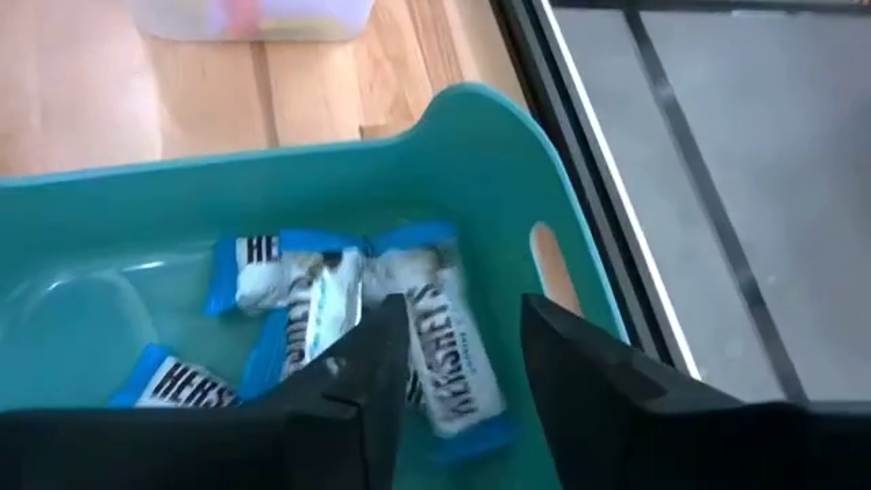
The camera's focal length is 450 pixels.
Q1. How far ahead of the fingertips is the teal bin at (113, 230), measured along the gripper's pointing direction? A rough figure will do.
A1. About 5 centimeters, forward only.

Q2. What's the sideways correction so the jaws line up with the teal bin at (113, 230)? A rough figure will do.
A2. About 12 centimeters to the left.

